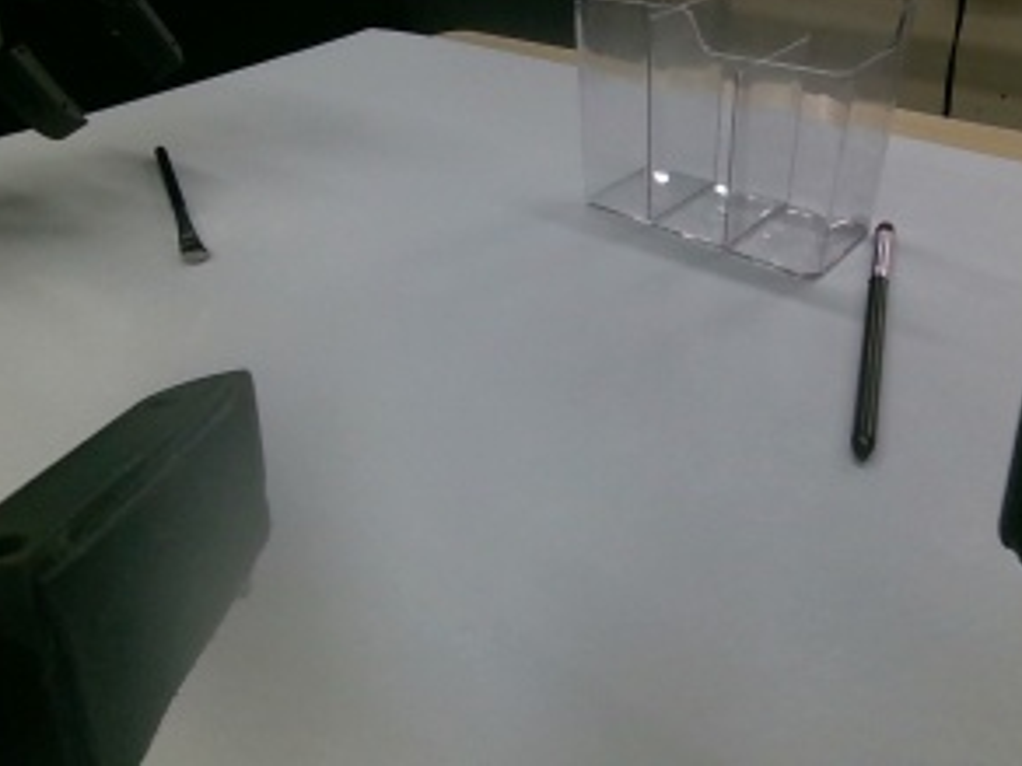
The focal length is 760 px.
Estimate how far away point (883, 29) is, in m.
0.30
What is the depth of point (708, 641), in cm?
18.8
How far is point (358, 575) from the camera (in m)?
0.21
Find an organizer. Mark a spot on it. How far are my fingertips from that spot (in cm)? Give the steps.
Where the fingertips would meet: at (621, 402), depth ≈ 11.2 cm
Organizer: at (740, 68), depth ≈ 28.5 cm
Forward = object depth - fingertip depth = 28.5 - 11.2 = 17.3 cm
Right of the fingertips ≈ 5.9 cm
Down from the fingertips ≈ -11.3 cm
Distance = √(forward² + right² + down²) = √(17.3² + 5.9² + (-11.3)²) = 21.5 cm
